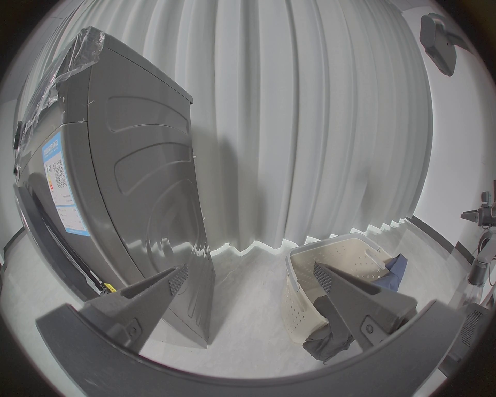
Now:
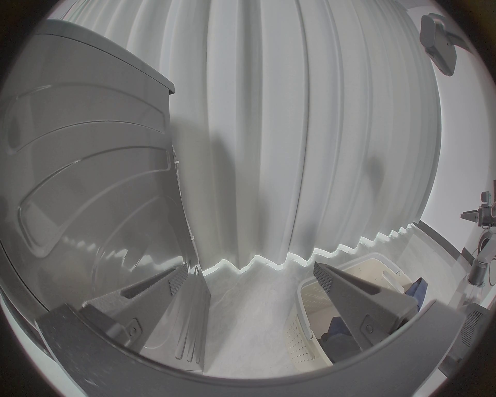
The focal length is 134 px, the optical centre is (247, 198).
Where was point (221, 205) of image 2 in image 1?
[226, 195]
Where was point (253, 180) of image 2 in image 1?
[252, 174]
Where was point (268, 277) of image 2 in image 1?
[265, 261]
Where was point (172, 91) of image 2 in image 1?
[191, 102]
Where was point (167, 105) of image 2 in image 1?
[189, 113]
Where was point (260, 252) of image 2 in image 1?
[259, 238]
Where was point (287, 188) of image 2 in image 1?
[281, 180]
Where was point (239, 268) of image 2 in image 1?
[240, 251]
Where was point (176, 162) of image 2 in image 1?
[194, 156]
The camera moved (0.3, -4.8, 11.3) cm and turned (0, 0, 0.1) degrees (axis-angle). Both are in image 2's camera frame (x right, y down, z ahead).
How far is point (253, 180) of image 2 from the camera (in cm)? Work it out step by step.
Match in image 1: (252, 174)
Lens distortion: small
Without the rotation = (252, 174) rotated by (0, 0, -0.1) degrees = (252, 174)
Shift in y = 174 - 180 = -6 px, too small to triangulate
Estimated depth ≈ 56.5 cm
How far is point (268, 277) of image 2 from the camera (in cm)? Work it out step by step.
Match in image 1: (265, 261)
Lens distortion: too large to triangulate
Estimated depth ≈ 67.0 cm
